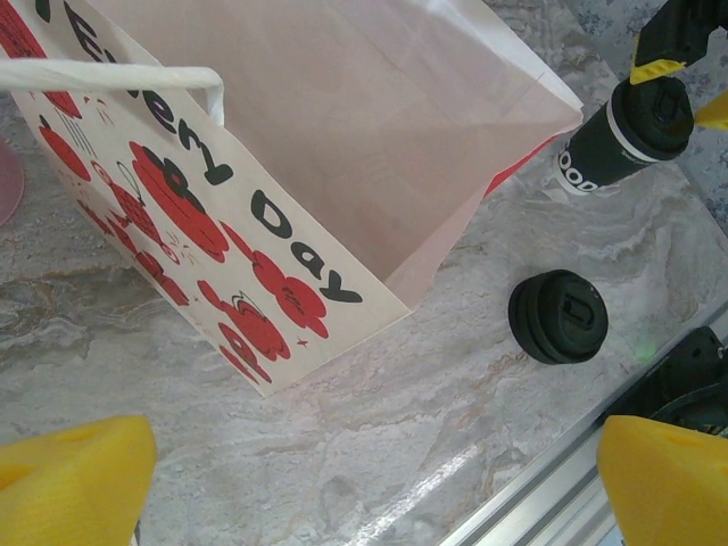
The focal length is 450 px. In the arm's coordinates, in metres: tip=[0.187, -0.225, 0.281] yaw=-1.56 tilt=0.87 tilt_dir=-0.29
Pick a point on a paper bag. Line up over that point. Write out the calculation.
Paper bag: pixel (294, 226)
Going straight down, the gripper lands at: (259, 448)
Gap right in the picture: about -0.018 m (as if seen from straight overhead; perspective puts the point's pixel right of the landing spot)
Gap up in the picture: about 0.055 m
Picture right, in the arm's axes = (cos(yaw), sin(yaw)) = (cos(-1.56), sin(-1.56)) = (0.011, -1.000)
Picture up, in the arm's axes = (-sin(yaw), cos(yaw)) = (1.000, 0.011)
Move = gap right * picture right + gap up * picture up = -0.018 * (0.011, -1.000) + 0.055 * (1.000, 0.011) = (0.055, 0.019) m
Goal = tip + move = (0.187, -0.225) + (0.055, 0.019) = (0.242, -0.206) m
Length of the move = sqrt(0.055^2 + 0.019^2) = 0.058 m
Lined up to begin with (within 0.02 m)? 0.058 >= 0.02, so no
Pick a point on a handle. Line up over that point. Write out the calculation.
Handle: pixel (125, 80)
Going straight down, the gripper lands at: (259, 448)
Gap right in the picture: about -0.059 m
Gap up in the picture: about 0.073 m
Picture right, in the arm's axes = (cos(yaw), sin(yaw)) = (cos(-1.56), sin(-1.56)) = (0.011, -1.000)
Picture up, in the arm's axes = (-sin(yaw), cos(yaw)) = (1.000, 0.011)
Move = gap right * picture right + gap up * picture up = -0.059 * (0.011, -1.000) + 0.073 * (1.000, 0.011) = (0.072, 0.060) m
Goal = tip + move = (0.187, -0.225) + (0.072, 0.060) = (0.259, -0.165) m
Length of the move = sqrt(0.072^2 + 0.060^2) = 0.094 m
Lined up to begin with (within 0.02 m)? 0.094 >= 0.02, so no
